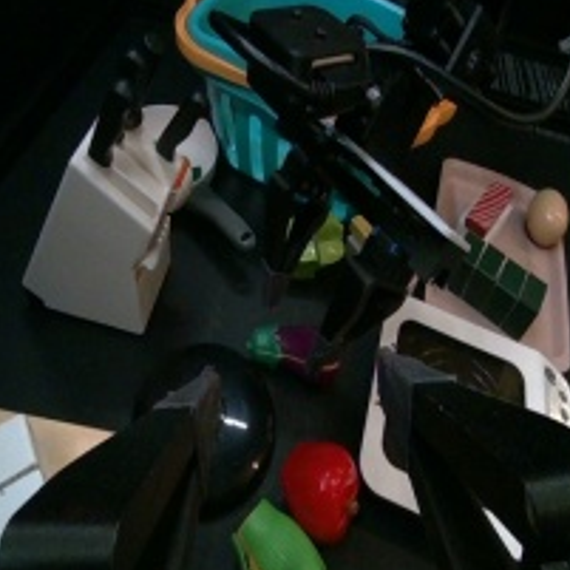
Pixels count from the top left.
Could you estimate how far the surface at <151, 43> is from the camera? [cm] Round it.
29cm
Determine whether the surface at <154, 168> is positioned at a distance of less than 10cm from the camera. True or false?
False
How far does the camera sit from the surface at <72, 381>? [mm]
343mm
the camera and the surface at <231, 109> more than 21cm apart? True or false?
True
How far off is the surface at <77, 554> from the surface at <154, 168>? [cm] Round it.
29cm
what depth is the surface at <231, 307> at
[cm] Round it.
40cm
